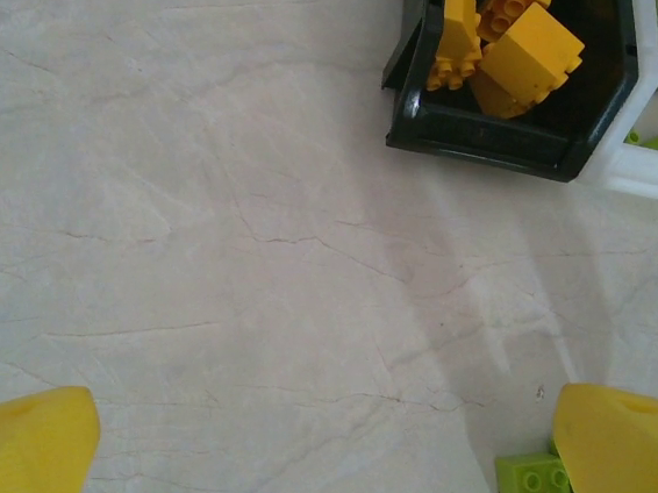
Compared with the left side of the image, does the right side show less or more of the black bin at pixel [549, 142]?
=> More.
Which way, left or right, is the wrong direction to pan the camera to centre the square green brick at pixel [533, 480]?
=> Left.
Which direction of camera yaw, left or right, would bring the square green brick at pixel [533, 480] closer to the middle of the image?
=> Right.
